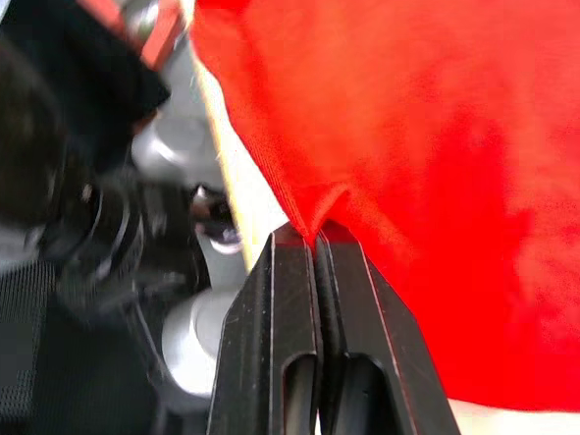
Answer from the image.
[request] In this picture, how far from the camera is pixel (154, 369)?
[reply] 0.325 m or so.
[request] In this picture, how far from the camera is pixel (406, 369)?
[reply] 0.057 m or so.
[request] In this picture, how far from the camera is pixel (98, 248)?
[reply] 0.296 m or so.
[request] In this picture, how far from the camera is pixel (282, 238)?
[reply] 0.077 m or so.
[request] In this picture, how far from the camera is pixel (315, 264)?
[reply] 0.073 m or so.
[request] In this picture, how far from the camera is pixel (134, 341)?
[reply] 0.338 m or so.
